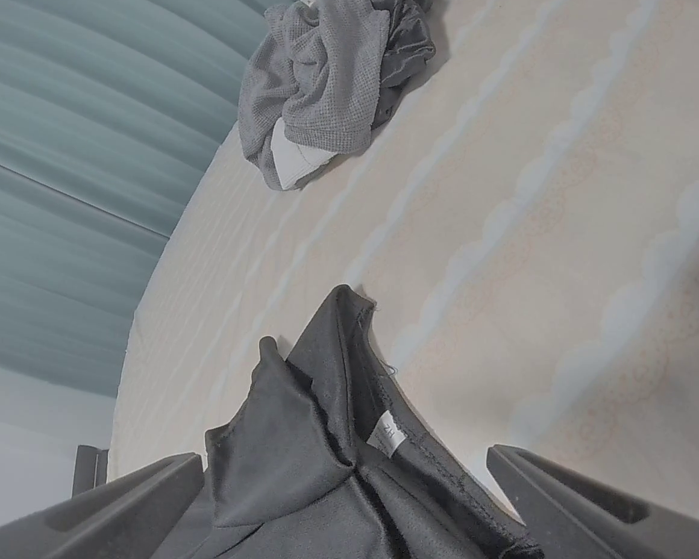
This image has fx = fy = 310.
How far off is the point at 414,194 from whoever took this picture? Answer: Maybe 21.0 centimetres.
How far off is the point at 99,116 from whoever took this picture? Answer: Maybe 109.8 centimetres.
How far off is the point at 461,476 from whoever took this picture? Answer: Maybe 11.8 centimetres.
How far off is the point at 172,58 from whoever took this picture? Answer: Maybe 109.4 centimetres.
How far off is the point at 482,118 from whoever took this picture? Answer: Maybe 18.8 centimetres.
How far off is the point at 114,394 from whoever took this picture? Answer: Maybe 206.0 centimetres.
